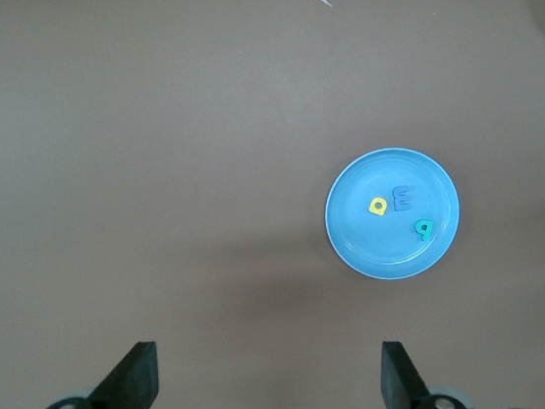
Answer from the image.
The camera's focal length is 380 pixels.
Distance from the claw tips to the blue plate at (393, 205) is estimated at 0.445 metres.
